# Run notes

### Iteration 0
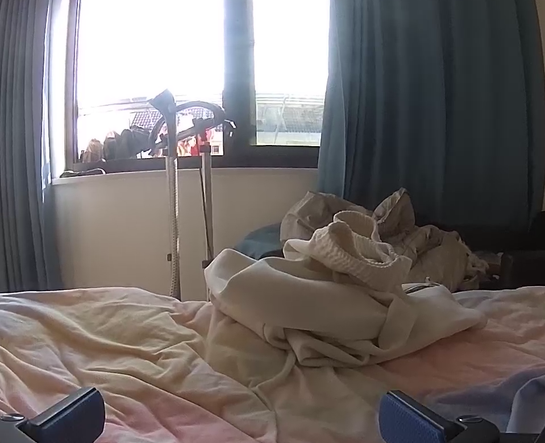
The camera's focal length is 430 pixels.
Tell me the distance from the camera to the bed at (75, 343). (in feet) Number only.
1.6
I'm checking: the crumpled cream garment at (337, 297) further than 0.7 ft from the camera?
yes
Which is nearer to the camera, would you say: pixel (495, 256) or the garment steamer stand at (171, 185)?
garment steamer stand at (171, 185)

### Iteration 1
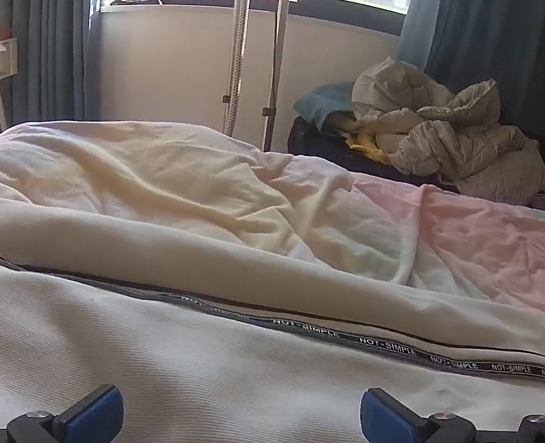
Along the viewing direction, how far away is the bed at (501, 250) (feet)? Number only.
1.5
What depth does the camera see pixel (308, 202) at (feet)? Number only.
1.4
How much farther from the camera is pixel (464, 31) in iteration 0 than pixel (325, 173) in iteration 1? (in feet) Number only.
4.3
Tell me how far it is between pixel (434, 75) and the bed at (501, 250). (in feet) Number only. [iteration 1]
4.0
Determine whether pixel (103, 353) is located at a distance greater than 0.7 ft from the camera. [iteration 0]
yes
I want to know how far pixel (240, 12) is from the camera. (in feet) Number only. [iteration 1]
4.0
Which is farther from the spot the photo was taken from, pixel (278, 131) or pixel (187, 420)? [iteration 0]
pixel (278, 131)
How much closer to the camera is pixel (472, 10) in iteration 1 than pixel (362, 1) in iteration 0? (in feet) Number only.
1.0
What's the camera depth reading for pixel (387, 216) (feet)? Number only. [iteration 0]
4.6
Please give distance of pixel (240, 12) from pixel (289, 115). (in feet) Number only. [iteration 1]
1.6
